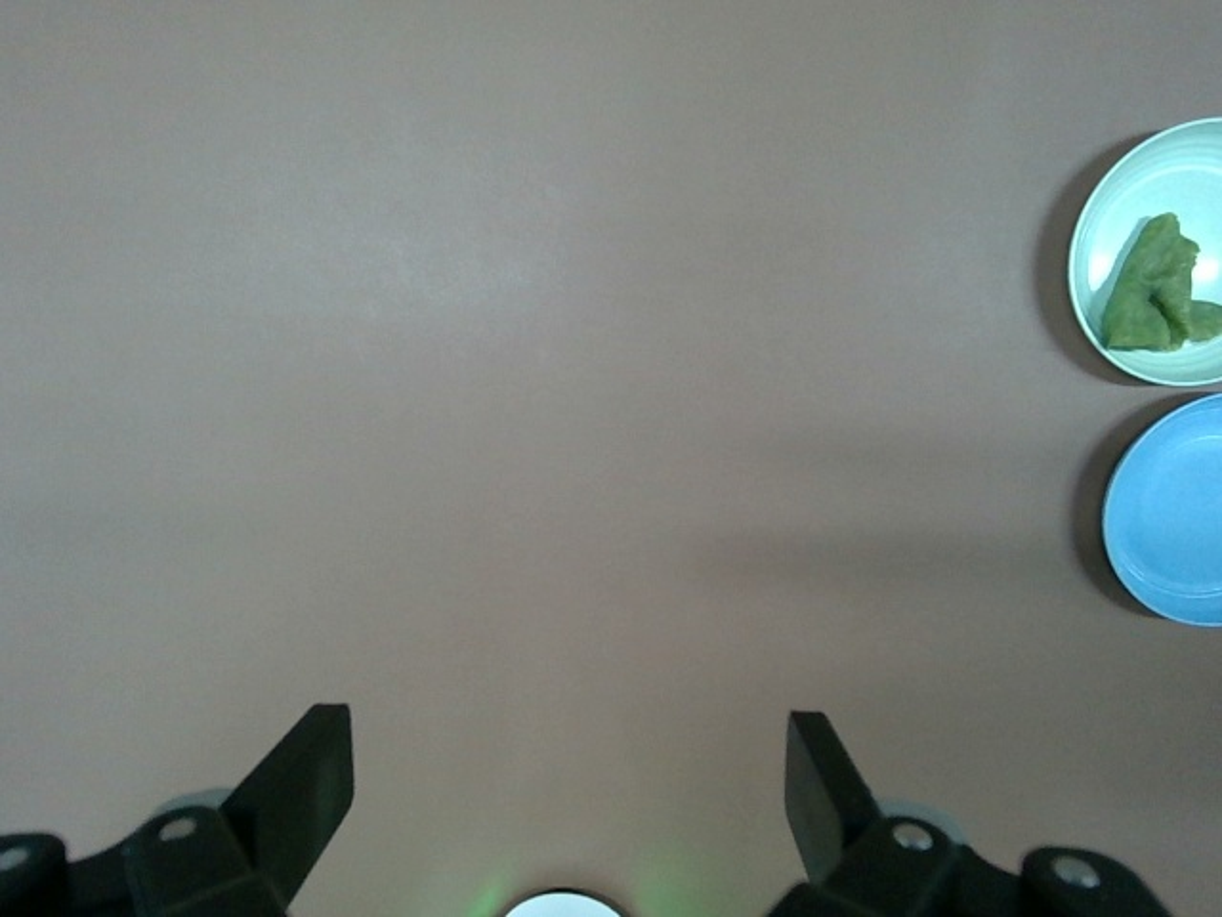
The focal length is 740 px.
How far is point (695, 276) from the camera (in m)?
0.596
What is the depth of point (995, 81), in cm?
56.6
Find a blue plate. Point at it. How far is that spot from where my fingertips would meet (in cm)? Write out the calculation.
Where the fingertips would meet: at (570, 746), depth ≈ 16.4 cm
Blue plate: at (1165, 491), depth ≈ 60.2 cm
Forward = object depth - fingertip depth = 60.2 - 16.4 = 43.8 cm
Right of the fingertips ≈ 46.1 cm
Down from the fingertips ≈ -4.1 cm
Straight-line distance = √(forward² + right² + down²) = √(43.8² + 46.1² + (-4.1)²) = 63.7 cm
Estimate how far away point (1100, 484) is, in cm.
61.4
